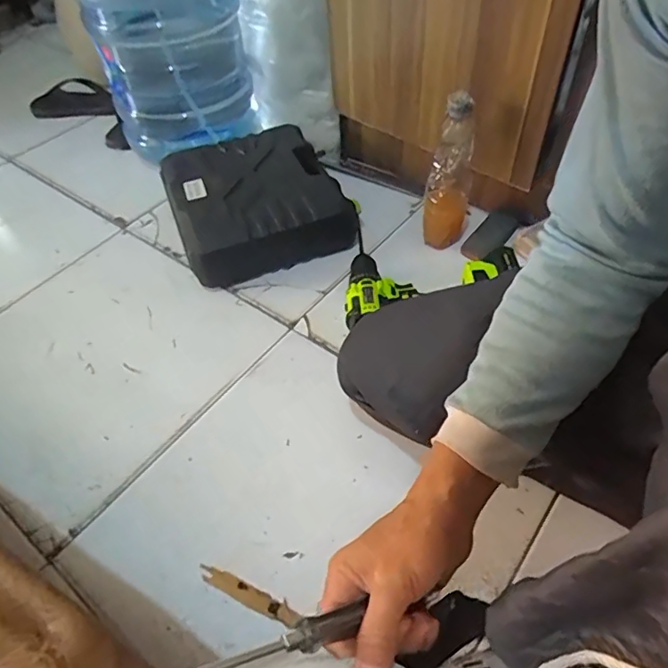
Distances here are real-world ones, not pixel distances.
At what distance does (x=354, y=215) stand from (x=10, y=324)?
534mm

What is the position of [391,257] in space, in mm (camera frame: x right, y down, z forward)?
(94, -125, 840)

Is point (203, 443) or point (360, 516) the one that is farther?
point (203, 443)

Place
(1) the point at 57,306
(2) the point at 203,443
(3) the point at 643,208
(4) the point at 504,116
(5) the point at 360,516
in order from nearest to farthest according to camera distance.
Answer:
1. (3) the point at 643,208
2. (5) the point at 360,516
3. (2) the point at 203,443
4. (4) the point at 504,116
5. (1) the point at 57,306

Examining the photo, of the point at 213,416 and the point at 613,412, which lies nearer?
the point at 613,412

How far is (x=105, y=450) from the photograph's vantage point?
626mm

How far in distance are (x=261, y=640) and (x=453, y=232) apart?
0.60 m

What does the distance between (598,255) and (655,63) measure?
14.6 cm

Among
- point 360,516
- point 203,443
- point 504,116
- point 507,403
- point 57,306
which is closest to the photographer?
point 507,403

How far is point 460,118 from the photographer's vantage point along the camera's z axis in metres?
0.67

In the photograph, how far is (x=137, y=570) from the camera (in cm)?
53.9

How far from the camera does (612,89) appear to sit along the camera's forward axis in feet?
0.98

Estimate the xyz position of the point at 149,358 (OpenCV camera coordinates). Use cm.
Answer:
(-25.5, 3.4, 70.9)

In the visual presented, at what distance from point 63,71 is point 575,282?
171.2 cm

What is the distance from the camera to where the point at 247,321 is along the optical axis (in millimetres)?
742

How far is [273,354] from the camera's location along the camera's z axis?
0.71m

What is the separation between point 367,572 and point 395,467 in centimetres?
23.3

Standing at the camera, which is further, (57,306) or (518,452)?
(57,306)

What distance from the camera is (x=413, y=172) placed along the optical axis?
0.90 m

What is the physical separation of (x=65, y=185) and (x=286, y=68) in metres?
0.48

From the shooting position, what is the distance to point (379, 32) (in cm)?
77.0

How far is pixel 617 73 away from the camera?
29.1 centimetres

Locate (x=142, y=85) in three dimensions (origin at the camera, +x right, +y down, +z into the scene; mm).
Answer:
(-327, -422, 874)
